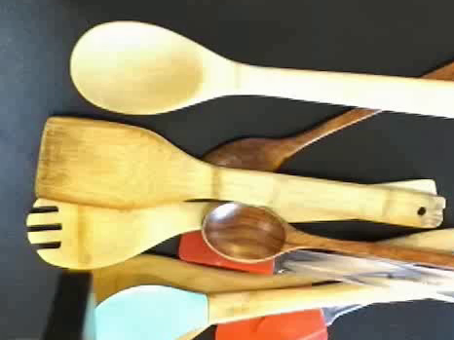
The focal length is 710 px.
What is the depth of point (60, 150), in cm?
49.3
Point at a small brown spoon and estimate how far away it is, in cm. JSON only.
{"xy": [244, 233], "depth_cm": 50.9}
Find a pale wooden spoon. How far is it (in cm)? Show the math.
Location: (141, 68)
Edge pixels: (70, 58), (411, 114)
Apparent span = sqrt((411 - 70)^2 + (114 - 58)^2) = 346 px
Physical span: about 25.0 cm
Depth = focal length * physical span / apparent span = 710 * 25.0 / 346 = 51.3 cm
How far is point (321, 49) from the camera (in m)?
0.50
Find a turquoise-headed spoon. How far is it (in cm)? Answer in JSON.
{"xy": [146, 326], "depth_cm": 51.2}
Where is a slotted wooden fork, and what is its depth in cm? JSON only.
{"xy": [88, 239], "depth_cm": 50.9}
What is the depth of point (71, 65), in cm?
48.1
